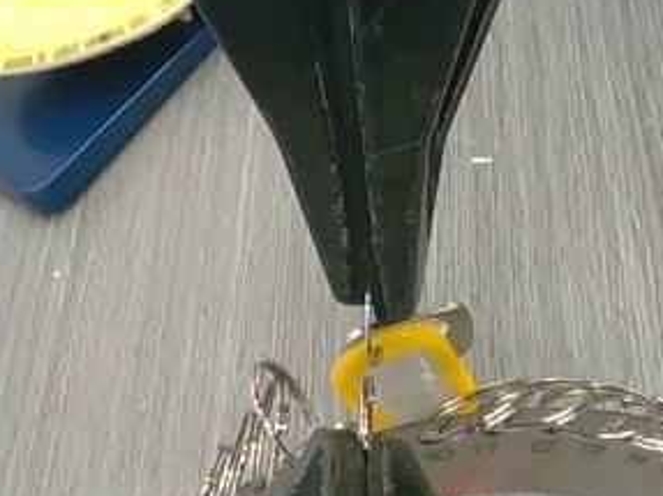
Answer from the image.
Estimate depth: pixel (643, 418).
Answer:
Approx. 6.4 inches
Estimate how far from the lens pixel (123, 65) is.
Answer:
Approx. 18.5 inches
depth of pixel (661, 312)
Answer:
Approx. 11.6 inches
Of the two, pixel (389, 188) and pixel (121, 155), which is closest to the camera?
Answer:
Pixel (389, 188)
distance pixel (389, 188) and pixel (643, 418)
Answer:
Approx. 3.0 inches
